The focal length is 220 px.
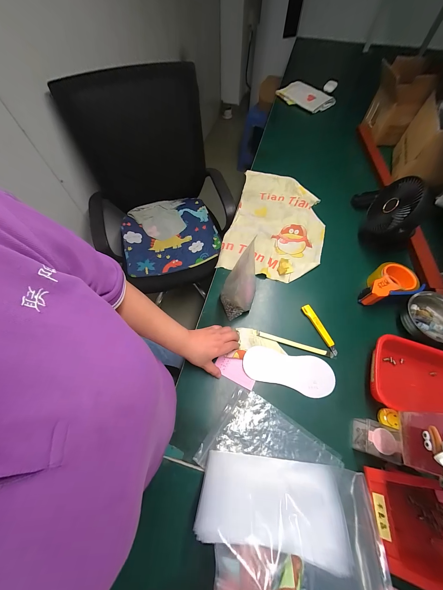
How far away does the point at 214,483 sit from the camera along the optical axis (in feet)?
1.152

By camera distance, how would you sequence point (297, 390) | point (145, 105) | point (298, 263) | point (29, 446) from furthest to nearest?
1. point (145, 105)
2. point (298, 263)
3. point (297, 390)
4. point (29, 446)

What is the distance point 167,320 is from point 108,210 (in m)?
0.920

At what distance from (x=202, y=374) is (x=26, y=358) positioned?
380 millimetres

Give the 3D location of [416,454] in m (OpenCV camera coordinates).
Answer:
(0.271, 0.222, 0.300)

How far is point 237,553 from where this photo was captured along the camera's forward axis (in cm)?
27.3

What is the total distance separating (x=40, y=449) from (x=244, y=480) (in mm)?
338

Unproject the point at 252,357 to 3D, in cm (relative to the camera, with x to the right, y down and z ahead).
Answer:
(7.2, 14.5, 49.8)

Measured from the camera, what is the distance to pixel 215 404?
0.461m

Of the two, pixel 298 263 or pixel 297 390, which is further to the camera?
pixel 298 263

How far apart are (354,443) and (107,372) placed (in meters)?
0.494

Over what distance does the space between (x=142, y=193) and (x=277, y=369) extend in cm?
111.1

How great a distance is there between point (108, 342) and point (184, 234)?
3.219 ft

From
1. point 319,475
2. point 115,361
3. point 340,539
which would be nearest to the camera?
point 115,361

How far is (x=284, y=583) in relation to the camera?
0.247 metres

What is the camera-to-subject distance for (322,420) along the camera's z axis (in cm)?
45.1

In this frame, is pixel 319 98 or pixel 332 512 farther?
pixel 319 98

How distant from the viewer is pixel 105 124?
2.988 ft

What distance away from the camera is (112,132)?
3.067ft

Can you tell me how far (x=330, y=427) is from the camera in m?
0.445

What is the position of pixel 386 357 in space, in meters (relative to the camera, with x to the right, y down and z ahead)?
(0.388, 0.146, 0.509)

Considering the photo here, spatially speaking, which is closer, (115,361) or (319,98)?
(115,361)

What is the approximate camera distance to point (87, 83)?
0.848m
